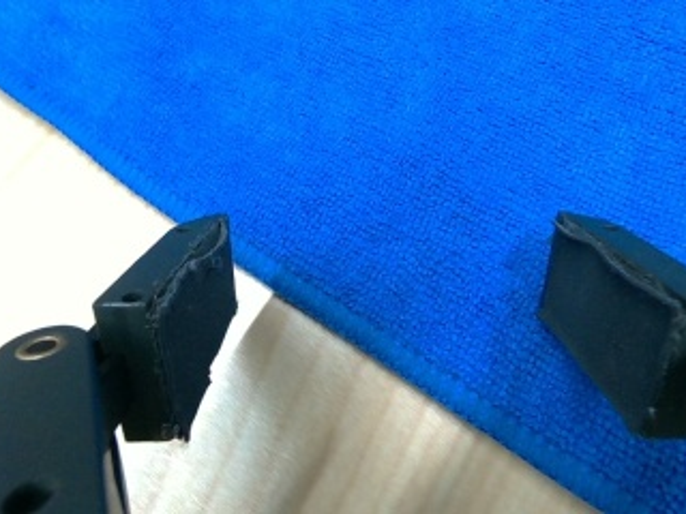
Going straight from the cloth at (502, 161) to the surface at (423, 163) covers 2 centimeters.
The surface at (573, 155) and the surface at (161, 328) differ in depth, and the closer of them is the surface at (161, 328).
Taking depth into account, the surface at (528, 399) and the surface at (161, 328) are 7 centimeters apart.
The cloth at (502, 161) is at a depth of 12 centimeters.
The camera's distance to the surface at (391, 161) comes out to 12 centimeters.
